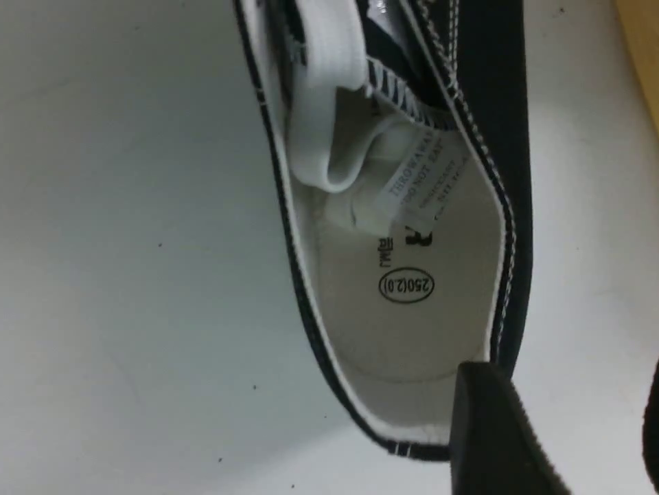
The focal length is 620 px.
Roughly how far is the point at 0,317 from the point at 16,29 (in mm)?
101

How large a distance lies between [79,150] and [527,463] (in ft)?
0.615

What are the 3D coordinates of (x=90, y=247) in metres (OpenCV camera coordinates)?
(-0.084, 0.000, 0.220)

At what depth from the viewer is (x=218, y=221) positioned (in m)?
0.218

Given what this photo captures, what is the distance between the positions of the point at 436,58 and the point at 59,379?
0.563ft

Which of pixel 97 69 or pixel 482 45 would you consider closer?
pixel 482 45

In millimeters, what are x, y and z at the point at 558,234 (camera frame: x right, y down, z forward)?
(79, -5, 213)

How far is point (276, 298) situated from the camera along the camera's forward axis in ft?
0.714

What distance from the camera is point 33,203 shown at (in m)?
0.221

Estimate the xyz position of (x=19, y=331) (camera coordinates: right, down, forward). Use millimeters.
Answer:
(-110, 30, 223)

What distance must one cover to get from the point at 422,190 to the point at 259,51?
64mm

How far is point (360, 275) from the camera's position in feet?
0.650

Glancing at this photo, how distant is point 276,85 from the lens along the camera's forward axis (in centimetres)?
13.7

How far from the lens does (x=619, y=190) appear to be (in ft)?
0.693

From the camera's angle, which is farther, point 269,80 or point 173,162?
point 173,162

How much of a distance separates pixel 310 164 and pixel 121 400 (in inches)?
4.85

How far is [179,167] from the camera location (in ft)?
0.715

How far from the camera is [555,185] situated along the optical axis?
0.696ft

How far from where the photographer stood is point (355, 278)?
0.199 metres

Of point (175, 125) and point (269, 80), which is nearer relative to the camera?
point (269, 80)
